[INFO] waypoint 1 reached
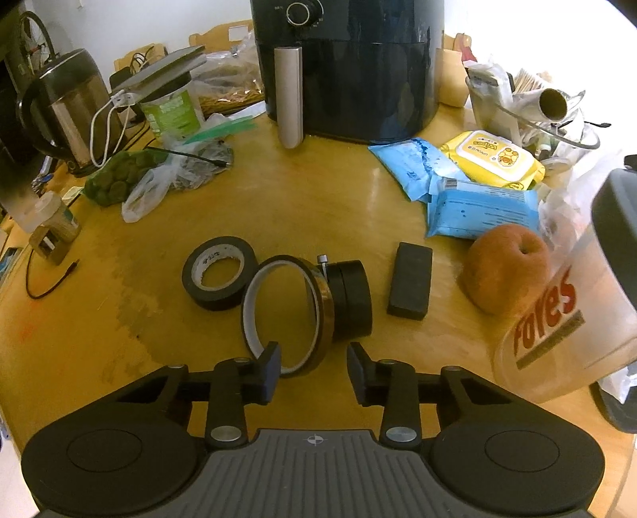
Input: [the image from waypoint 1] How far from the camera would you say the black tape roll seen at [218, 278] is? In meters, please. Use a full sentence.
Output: From the lens, the black tape roll seen at [218, 278] is about 0.277 meters away.
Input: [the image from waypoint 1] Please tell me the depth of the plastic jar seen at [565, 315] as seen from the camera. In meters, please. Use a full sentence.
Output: The plastic jar seen at [565, 315] lies at roughly 0.115 meters from the camera.
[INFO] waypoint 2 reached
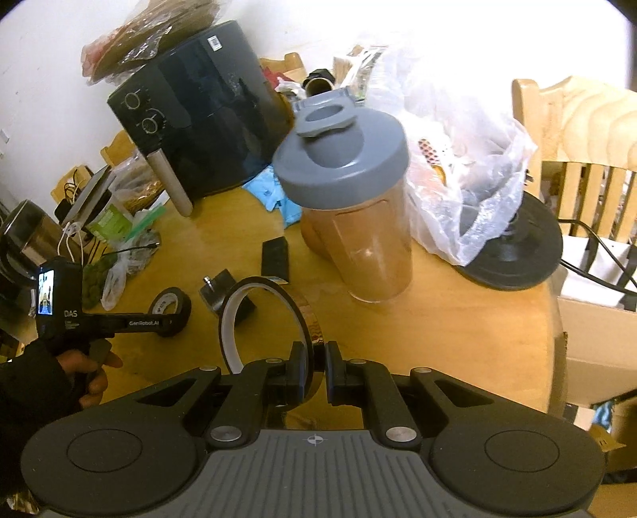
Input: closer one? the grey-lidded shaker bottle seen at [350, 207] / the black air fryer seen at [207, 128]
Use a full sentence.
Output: Out of the grey-lidded shaker bottle seen at [350, 207] and the black air fryer seen at [207, 128], closest to the camera is the grey-lidded shaker bottle.
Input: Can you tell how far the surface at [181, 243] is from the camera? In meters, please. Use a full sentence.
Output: The distance between the lens and the surface at [181, 243] is 0.483 meters.
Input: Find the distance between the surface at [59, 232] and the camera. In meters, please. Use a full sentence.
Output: Along the camera's viewing axis, the surface at [59, 232] is 0.550 meters out.
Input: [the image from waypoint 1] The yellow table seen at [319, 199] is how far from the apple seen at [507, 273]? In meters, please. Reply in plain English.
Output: Straight-line distance, the apple seen at [507, 273] to the yellow table seen at [319, 199]: 0.211 meters.
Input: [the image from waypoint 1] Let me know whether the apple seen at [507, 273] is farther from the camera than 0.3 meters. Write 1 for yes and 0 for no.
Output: 0
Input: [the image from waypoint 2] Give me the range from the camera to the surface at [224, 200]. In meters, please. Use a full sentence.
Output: The camera sees the surface at [224, 200] at a depth of 0.509 meters.
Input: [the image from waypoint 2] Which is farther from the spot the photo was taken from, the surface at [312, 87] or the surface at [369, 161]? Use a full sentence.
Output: Of the surface at [312, 87] and the surface at [369, 161], the one farther from the camera is the surface at [312, 87].
